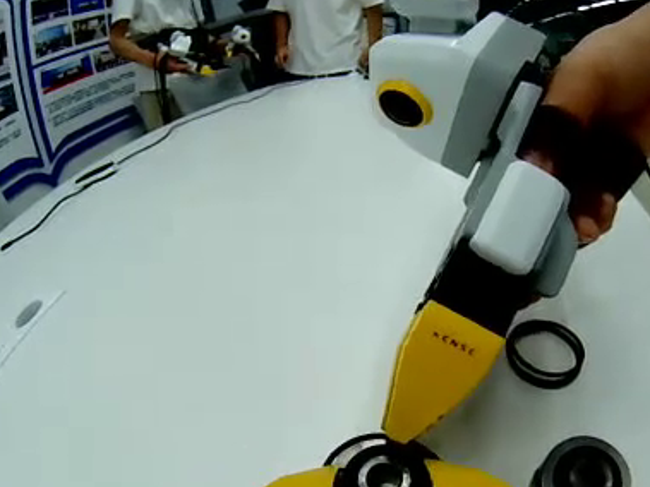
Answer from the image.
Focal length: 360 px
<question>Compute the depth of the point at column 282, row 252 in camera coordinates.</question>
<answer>From the lens, the point at column 282, row 252 is about 11.2 in away.</answer>
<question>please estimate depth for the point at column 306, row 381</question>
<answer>In this image, the depth of the point at column 306, row 381 is roughly 6.9 in.</answer>
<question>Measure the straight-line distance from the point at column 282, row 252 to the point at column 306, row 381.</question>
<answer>A string stretched from the point at column 282, row 252 to the point at column 306, row 381 would measure 5.0 in.</answer>
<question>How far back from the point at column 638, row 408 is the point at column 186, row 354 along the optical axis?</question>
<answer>From the viewpoint, the point at column 186, row 354 is farther than the point at column 638, row 408 by approximately 3.5 in.</answer>
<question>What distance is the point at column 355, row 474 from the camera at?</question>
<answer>By my estimate, the point at column 355, row 474 is 4.3 in from the camera.</answer>
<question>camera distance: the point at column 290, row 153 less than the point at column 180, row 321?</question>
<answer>no</answer>
